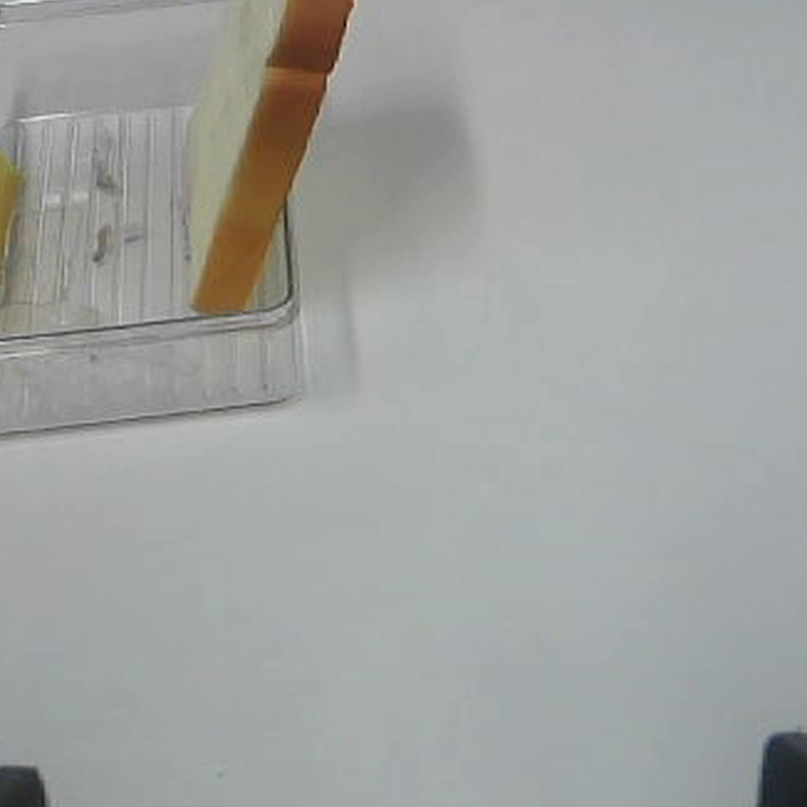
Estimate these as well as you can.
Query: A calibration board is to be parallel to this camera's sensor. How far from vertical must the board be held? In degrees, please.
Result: Around 50 deg.
